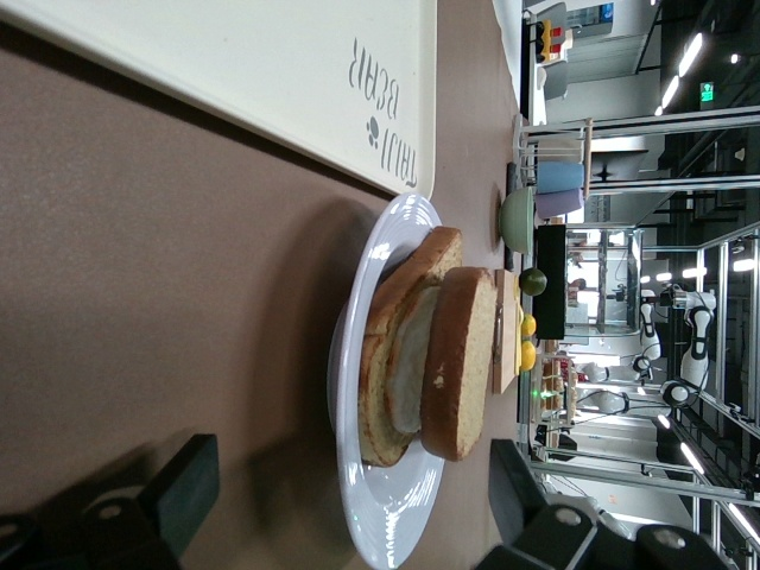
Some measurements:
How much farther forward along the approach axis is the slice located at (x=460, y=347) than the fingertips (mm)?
59 mm
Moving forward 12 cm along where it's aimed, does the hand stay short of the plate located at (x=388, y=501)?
No
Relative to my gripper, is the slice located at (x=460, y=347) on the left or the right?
Right
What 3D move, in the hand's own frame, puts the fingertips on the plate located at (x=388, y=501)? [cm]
1.3 cm right, 6.8 cm down, 9.4 cm forward
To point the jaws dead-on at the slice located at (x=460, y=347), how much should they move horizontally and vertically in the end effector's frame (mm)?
47 mm right, 30 mm up
